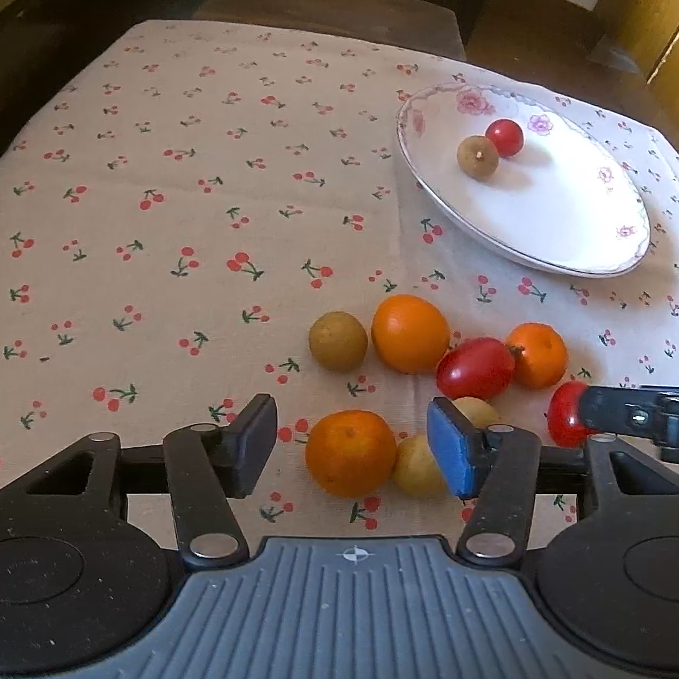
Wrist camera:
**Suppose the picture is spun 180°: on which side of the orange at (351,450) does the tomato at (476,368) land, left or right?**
Left

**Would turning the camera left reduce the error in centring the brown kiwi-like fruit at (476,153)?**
No

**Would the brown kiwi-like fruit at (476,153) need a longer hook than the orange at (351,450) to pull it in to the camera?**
Yes

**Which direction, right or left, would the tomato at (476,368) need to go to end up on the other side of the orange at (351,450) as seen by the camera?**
Left

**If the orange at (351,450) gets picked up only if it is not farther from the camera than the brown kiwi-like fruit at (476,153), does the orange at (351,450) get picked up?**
Yes

